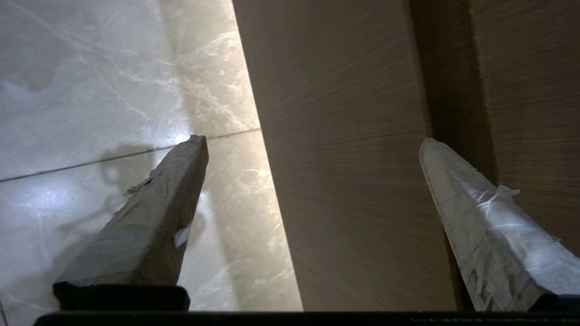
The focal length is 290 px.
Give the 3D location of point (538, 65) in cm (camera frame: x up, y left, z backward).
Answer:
(3.5, -8.7, -10.3)

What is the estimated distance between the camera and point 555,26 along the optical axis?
0.096 m

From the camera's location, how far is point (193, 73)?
545 mm

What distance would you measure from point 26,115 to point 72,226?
0.611ft

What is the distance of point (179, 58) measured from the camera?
0.535 metres

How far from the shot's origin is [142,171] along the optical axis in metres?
0.514

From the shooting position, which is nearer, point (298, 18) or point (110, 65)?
point (298, 18)

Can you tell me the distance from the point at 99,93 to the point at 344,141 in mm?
458

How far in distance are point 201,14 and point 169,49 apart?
0.093 meters

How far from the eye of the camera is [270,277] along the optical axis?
60.6 centimetres

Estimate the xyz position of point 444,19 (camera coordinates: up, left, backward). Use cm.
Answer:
(6.6, -6.9, -13.2)

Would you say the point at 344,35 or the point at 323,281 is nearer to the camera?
the point at 344,35

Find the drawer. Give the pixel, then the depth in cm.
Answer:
(353, 180), 22.5 cm

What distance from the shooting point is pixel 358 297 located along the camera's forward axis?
0.857 ft

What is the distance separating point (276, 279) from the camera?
0.610 m

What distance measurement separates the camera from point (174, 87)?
20.96 inches

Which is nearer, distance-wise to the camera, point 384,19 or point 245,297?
point 384,19

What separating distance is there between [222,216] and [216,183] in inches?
2.57
